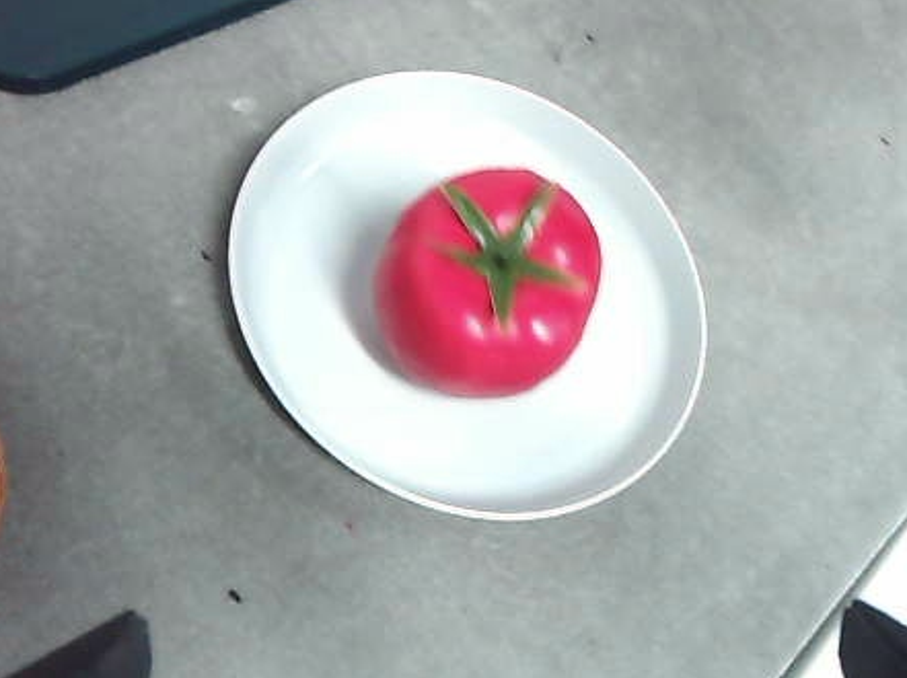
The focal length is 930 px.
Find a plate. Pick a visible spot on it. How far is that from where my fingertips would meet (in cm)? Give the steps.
Where the fingertips would meet: at (506, 631), depth ≈ 12.3 cm
Plate: at (319, 224), depth ≈ 35.4 cm
Ahead = object depth - fingertip depth = 35.4 - 12.3 = 23.1 cm
Right of the fingertips ≈ -6.9 cm
Down from the fingertips ≈ -9.9 cm
Distance = √(ahead² + right² + down²) = √(23.1² + (-6.9)² + (-9.9)²) = 26.1 cm
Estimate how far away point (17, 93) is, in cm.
33.5
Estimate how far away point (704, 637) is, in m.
0.350
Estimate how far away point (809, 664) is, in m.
0.361
